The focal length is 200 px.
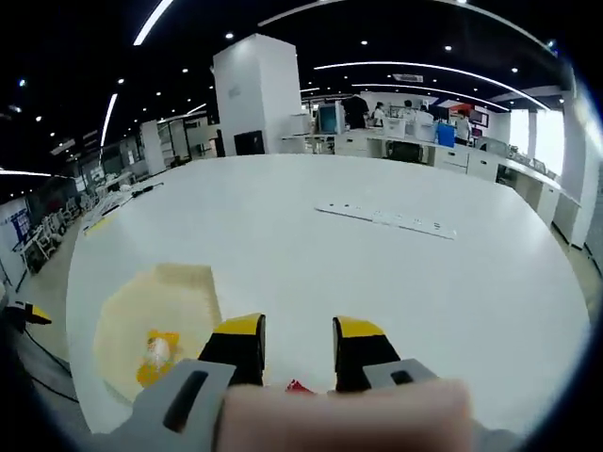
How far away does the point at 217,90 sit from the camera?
2.620 m

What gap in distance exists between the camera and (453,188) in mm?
486

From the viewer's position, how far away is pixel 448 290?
7.61 inches

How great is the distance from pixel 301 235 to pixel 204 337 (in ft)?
0.739

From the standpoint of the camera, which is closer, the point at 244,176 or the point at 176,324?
the point at 176,324

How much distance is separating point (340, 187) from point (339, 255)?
0.968 feet

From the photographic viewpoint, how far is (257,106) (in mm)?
2465

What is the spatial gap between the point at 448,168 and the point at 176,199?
89.60 inches

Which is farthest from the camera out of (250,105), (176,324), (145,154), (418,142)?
(145,154)

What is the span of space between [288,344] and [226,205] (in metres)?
0.418

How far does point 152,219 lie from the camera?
1.615 feet

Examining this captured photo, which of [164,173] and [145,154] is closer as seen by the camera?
[164,173]

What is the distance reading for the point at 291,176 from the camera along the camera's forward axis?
26.56 inches

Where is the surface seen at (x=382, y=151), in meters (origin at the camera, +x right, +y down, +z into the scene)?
(1.289, -1.204, 2.716)

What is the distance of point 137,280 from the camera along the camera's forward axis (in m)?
0.218

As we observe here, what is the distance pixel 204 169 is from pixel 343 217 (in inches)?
40.43

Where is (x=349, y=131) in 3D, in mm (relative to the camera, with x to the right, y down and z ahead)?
(682, -1342, 2441)

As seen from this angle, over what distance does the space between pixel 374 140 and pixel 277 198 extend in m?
2.286

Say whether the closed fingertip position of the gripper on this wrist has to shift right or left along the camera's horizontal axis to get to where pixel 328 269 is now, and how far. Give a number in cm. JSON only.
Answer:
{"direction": "right", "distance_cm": 2.8}

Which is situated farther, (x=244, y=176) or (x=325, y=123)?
(x=325, y=123)

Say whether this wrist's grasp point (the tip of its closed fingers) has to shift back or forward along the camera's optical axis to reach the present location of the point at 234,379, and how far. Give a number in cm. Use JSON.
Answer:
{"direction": "back", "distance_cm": 7.7}

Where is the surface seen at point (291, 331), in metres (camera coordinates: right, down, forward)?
(-0.008, 0.105, 0.185)

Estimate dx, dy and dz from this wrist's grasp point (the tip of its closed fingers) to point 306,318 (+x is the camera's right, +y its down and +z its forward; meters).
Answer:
(-0.003, 0.041, 0.071)

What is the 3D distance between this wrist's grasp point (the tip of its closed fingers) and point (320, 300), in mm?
96

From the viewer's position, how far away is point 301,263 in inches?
11.02

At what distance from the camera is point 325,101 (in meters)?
5.252

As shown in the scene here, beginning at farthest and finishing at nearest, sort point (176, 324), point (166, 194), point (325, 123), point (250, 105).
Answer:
1. point (250, 105)
2. point (325, 123)
3. point (166, 194)
4. point (176, 324)
